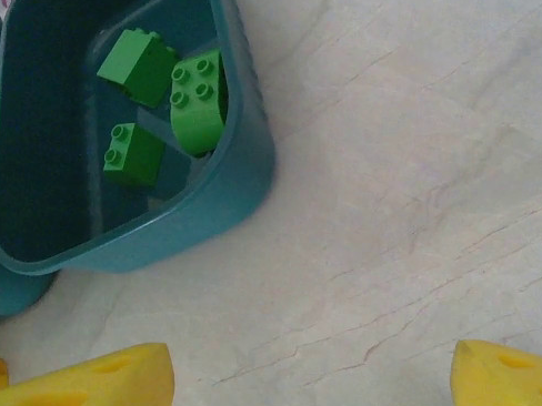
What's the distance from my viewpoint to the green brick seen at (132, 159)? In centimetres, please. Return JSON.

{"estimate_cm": 27}

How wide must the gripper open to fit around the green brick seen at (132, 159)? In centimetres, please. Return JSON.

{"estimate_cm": 3}

